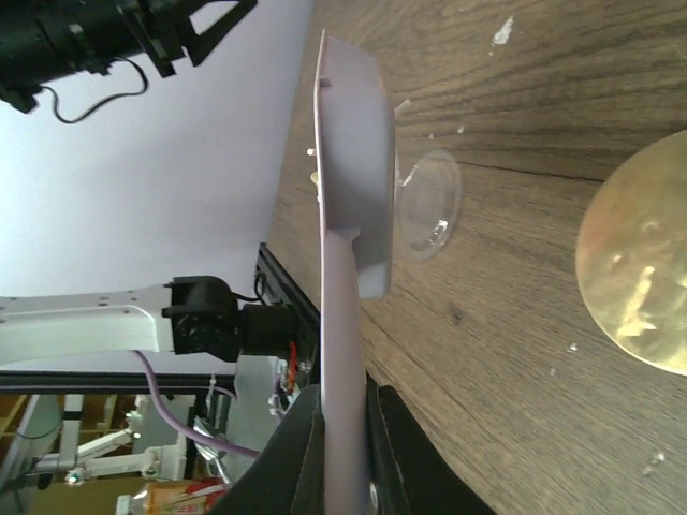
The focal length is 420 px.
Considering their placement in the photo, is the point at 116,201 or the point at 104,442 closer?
the point at 116,201

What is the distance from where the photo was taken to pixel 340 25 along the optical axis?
527mm

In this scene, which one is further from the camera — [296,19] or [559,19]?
[296,19]

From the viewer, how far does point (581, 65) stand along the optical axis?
7.71 inches

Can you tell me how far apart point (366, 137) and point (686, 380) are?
0.449 feet

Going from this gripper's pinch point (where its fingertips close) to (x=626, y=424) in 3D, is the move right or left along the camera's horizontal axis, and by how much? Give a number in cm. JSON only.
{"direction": "right", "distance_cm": 10.7}

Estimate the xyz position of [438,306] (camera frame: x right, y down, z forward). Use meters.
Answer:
(0.064, 0.032, 0.275)

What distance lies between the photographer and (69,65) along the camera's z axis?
1.002 feet

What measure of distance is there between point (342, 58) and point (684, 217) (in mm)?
129

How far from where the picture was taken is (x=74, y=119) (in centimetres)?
63.7

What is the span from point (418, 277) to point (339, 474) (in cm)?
23.8

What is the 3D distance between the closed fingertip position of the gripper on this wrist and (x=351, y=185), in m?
0.065

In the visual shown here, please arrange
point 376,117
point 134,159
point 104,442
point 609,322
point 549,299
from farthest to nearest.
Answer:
1. point 104,442
2. point 134,159
3. point 549,299
4. point 609,322
5. point 376,117

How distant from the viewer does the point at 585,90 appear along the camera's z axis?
192 mm

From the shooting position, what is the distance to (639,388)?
6.12 inches

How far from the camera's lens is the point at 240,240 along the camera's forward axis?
2.596 ft

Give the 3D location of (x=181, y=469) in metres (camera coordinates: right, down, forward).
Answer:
(-0.487, 0.649, 1.270)

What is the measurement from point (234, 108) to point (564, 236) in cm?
65.2

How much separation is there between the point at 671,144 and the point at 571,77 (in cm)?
7.3

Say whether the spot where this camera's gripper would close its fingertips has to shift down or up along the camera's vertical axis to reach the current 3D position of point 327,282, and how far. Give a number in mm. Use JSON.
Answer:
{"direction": "up", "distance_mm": 28}

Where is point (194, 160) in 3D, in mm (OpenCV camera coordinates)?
(-254, -168, 723)

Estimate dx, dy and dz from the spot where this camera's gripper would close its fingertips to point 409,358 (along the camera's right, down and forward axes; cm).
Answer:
(4.7, 3.8, 20.3)

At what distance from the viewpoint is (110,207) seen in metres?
0.696

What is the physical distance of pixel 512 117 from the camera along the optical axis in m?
0.233

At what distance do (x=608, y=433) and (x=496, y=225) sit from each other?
0.375ft

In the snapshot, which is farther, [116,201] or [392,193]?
[116,201]

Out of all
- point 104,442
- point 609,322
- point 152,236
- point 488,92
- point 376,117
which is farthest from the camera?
point 104,442
